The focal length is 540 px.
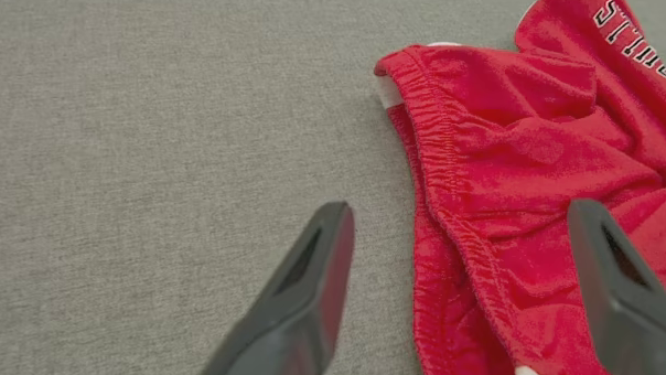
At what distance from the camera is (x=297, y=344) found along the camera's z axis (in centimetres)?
7.9

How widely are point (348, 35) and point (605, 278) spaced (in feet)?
0.943

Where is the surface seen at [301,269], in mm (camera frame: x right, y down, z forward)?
(-5, 14, 93)

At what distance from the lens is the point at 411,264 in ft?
0.764

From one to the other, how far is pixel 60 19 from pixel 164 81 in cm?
8.4

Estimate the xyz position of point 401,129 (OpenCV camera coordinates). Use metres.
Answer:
(0.034, -0.029, 0.269)

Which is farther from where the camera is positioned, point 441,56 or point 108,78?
point 108,78

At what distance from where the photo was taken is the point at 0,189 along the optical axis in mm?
253

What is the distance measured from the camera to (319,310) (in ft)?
0.275

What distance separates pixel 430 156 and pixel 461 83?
0.141 ft

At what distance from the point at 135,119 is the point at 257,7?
0.120 metres

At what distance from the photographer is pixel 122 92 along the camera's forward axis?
295 millimetres

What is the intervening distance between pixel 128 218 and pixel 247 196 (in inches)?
1.81

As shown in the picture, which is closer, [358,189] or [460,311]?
[460,311]

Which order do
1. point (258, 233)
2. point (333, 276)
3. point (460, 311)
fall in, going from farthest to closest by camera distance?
point (258, 233), point (460, 311), point (333, 276)

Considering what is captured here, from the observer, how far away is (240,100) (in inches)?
11.50

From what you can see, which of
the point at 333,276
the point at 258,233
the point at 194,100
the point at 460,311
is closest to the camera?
the point at 333,276

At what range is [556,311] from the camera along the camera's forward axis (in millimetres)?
201

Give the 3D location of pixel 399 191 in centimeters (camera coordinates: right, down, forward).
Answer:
(3.1, 0.2, 25.7)

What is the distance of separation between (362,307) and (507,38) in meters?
0.224

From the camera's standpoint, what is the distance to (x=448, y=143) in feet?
0.783

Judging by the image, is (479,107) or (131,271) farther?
(479,107)

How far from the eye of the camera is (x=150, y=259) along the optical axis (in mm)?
232
